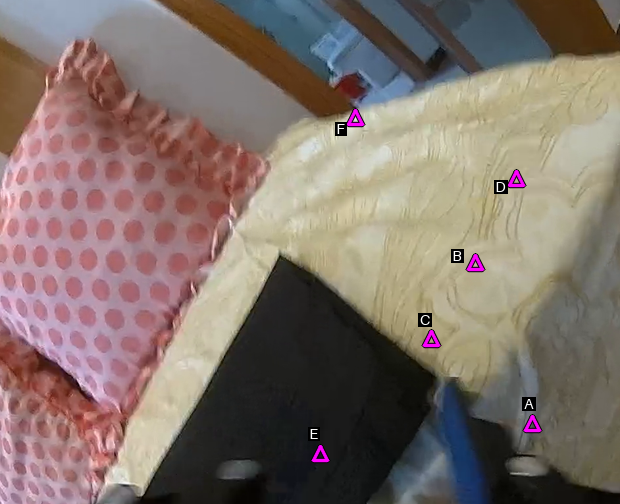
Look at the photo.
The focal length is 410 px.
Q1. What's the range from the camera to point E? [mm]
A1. Approx. 144 mm

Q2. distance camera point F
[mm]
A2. Approx. 337 mm

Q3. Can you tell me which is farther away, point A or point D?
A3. Point D

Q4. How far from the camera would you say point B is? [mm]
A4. Approx. 140 mm

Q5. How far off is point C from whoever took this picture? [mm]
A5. Approx. 139 mm

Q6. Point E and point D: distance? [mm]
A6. Approx. 133 mm

